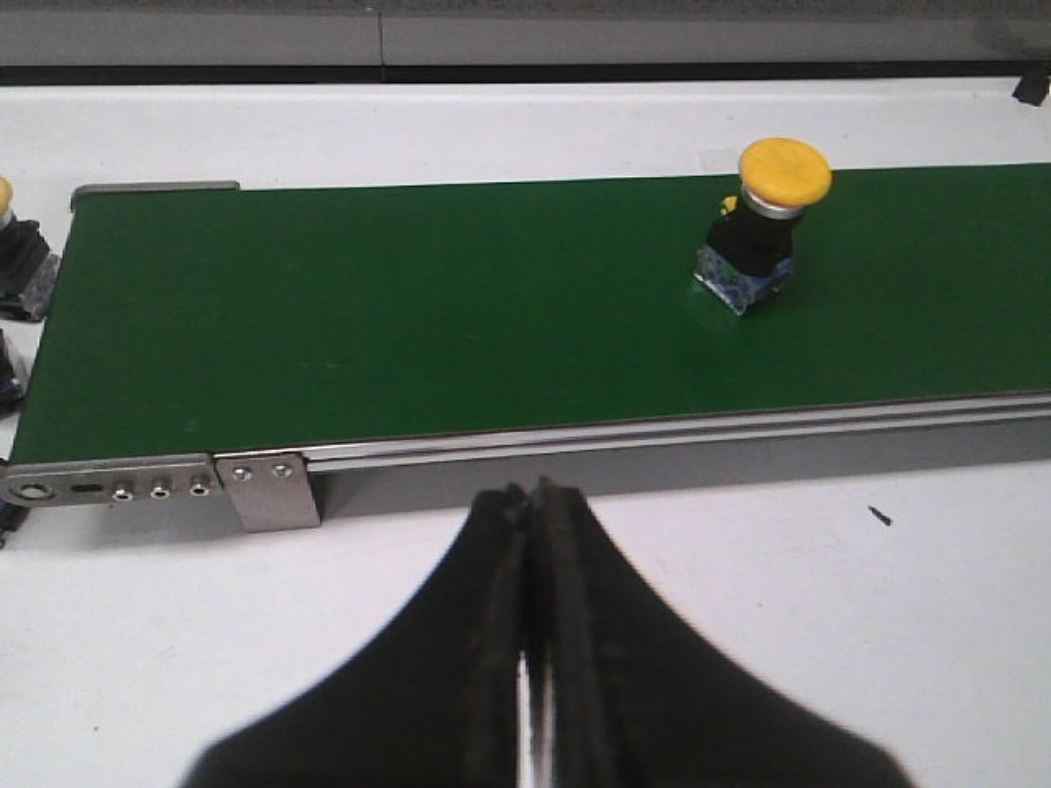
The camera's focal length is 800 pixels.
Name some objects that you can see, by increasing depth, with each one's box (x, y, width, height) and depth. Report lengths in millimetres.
black plastic part: [186, 488, 340, 300], 66 mm
black plastic part: [530, 484, 380, 304], 68 mm
black plastic part: [706, 197, 95, 80], 352 mm
green metal drawer slide board: [11, 164, 1040, 302], 361 mm
black plastic part: [0, 218, 51, 102], 408 mm

